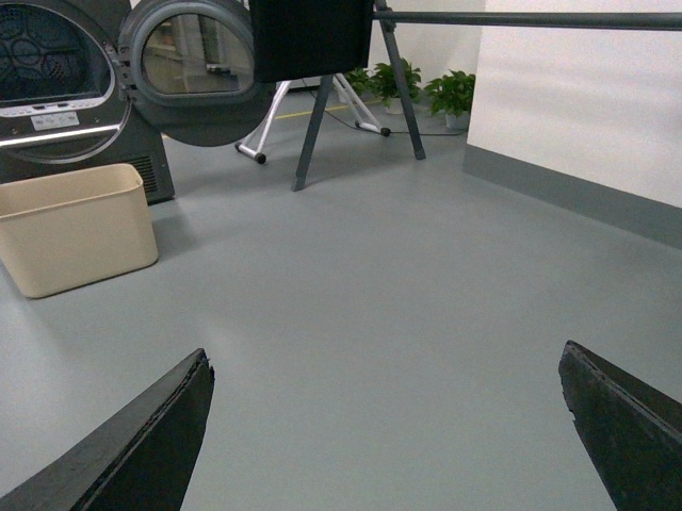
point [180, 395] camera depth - 0.083 metres
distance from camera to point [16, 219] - 0.958 metres
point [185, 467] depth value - 0.087 metres
